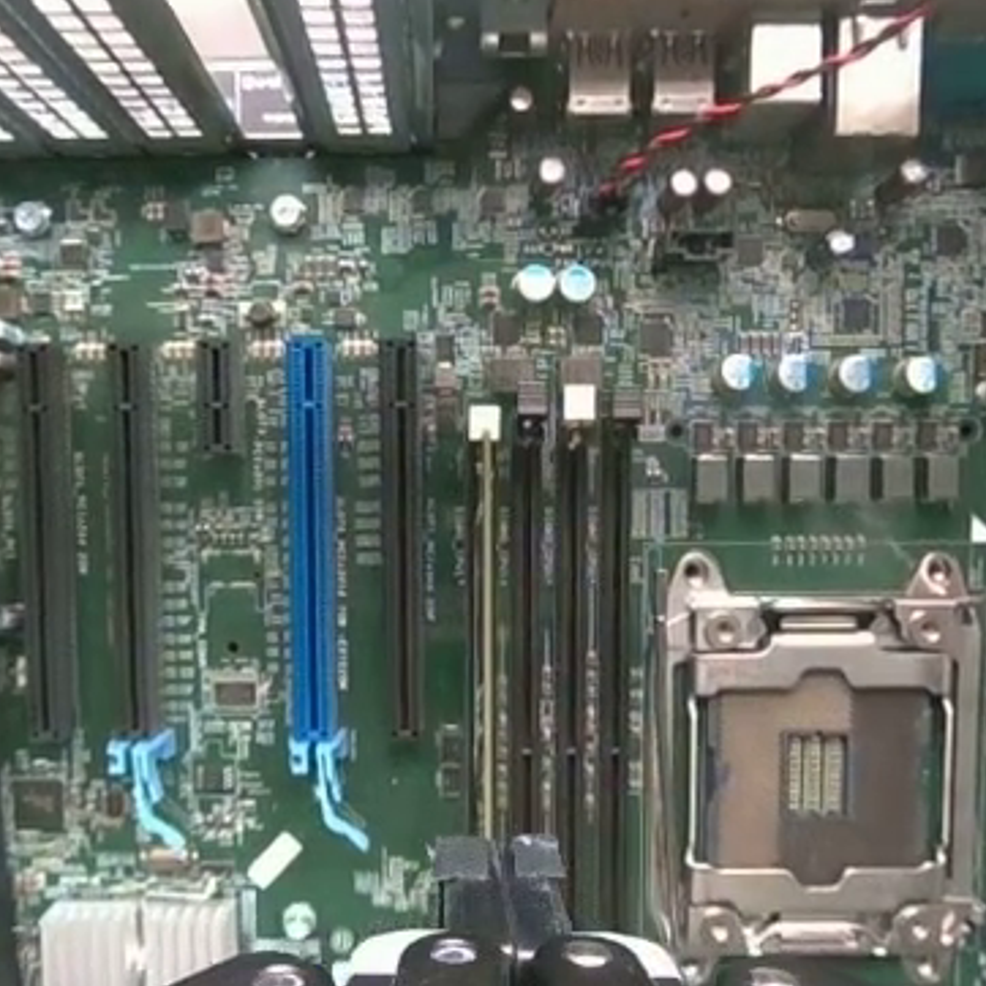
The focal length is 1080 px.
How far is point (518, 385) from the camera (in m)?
0.243
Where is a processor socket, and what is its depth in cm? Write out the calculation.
Position in the image: (815, 744)
Opposite edges: (649, 768), (976, 768)
Size in the image = 976 - 649 = 327 px
Real size ~ 7.8 cm
Depth = focal length * real size / size in the image = 1080 * 7.8 / 327 = 25.8 cm
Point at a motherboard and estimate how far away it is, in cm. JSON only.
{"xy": [341, 434], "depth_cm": 25.2}
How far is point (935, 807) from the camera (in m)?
0.253
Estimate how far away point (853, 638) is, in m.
0.248
